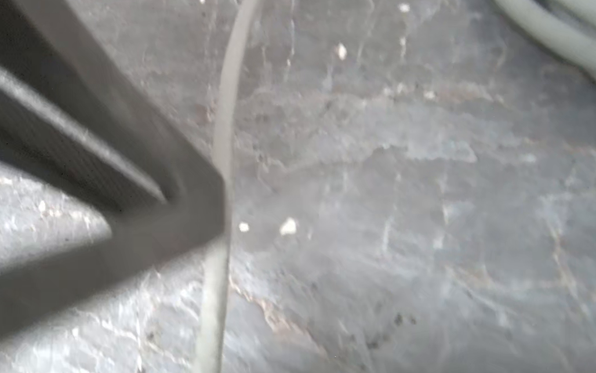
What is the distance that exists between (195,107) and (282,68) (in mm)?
39

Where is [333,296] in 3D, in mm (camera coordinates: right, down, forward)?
(11, 34, 131)

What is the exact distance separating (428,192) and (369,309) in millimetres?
41

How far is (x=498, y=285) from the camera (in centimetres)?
12.9

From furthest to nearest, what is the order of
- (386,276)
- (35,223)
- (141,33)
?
(141,33)
(35,223)
(386,276)

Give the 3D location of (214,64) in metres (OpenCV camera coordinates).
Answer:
(-0.038, -0.049, 0.174)

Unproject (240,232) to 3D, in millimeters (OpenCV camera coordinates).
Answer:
(-22, 16, 142)

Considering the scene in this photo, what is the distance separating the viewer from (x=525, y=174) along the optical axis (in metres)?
0.142

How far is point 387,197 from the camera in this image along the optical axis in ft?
0.469

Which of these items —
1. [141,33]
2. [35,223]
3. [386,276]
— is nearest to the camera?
[386,276]

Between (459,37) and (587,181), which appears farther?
(459,37)

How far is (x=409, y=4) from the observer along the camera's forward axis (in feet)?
0.566

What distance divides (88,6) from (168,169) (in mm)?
179

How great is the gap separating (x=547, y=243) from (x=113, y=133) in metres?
0.126

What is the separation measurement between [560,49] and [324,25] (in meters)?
0.077

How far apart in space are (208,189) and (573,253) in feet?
0.359

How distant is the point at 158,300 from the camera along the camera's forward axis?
135 mm

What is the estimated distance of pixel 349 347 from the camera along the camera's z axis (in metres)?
0.124

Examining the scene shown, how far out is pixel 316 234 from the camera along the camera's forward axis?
140 millimetres

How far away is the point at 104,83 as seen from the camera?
5.9 centimetres

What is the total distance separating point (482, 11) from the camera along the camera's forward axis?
16.7cm

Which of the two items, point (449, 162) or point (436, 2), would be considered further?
point (436, 2)

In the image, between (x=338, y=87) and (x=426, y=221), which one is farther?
(x=338, y=87)
